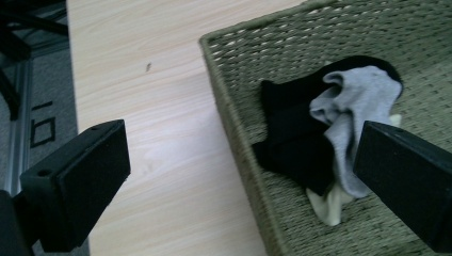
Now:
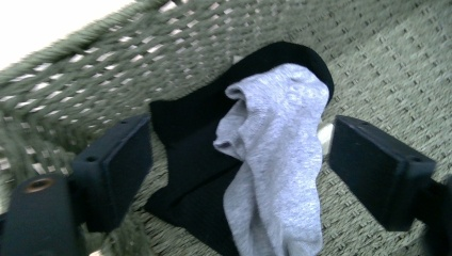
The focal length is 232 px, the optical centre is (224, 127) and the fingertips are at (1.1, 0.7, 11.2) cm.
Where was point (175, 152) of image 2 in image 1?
[274, 117]
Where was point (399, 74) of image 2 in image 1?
out of view
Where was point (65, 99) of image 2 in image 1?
[231, 57]
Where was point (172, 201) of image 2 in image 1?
[274, 144]
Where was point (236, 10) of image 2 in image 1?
[343, 24]
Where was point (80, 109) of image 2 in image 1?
[231, 68]
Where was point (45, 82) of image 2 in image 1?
[234, 41]
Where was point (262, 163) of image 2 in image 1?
[355, 117]
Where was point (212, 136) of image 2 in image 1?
[305, 109]
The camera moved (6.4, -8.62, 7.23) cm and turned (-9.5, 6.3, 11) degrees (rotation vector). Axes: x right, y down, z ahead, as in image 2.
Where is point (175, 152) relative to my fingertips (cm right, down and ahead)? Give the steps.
Match in image 1: (274, 117)
Lens distortion: small
Corrected for the turn = (274, 117) rotated by (9.5, -6.3, -11) degrees = (242, 71)
Shift in y = 71 - 152 = -81 px
Pixels from centre = 71 - 127 = -56 px
Depth = (focal length * move down - pixels from centre * move ahead) / shift = (232 * (-8.62) - (-56) * 7.23) / (-81) = (-1999.84 - (-404.88)) / (-81) = -1594.96 / (-81) = 19.7 cm
Right of the camera = (x - centre x) * depth / focal length = (175 - 224) * 19.7 / 232 = -4.2 cm
Down from the camera = (y - centre y) * depth / focal length = (152 - 127) * 19.7 / 232 = 2.1 cm
Offset = (right, down, depth) - fingertips = (-4.2, 2.1, 19.7) - (1.1, 0.7, 11.2) = (-5.3, 1.4, 8.5) cm
Would the fingertips close on that exact spot? no
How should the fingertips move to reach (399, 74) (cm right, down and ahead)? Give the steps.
Match in image 1: out of view, so can't triangulate
Estimated depth ≈ 22.3 cm
Right of the camera ≈ 17.0 cm
Down from the camera ≈ -5.2 cm
Offset = (right, down, depth) - fingertips = (17.0, -5.2, 22.3) - (1.1, 0.7, 11.2) = (15.9, -5.9, 11.1) cm
Would the fingertips close on that exact spot? no
